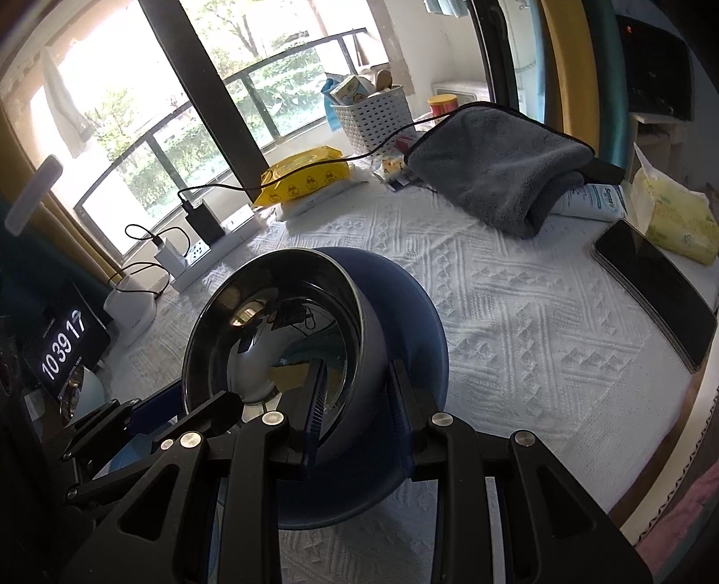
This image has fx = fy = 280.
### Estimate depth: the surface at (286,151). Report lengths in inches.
Estimated at 69.2 inches.

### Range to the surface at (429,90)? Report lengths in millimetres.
Depth: 1761 millimetres.

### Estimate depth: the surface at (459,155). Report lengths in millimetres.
Around 298 millimetres.

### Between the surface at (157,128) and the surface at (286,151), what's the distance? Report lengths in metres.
roughly 0.980 metres

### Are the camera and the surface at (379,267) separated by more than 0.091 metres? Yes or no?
yes

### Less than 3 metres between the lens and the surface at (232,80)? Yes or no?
yes

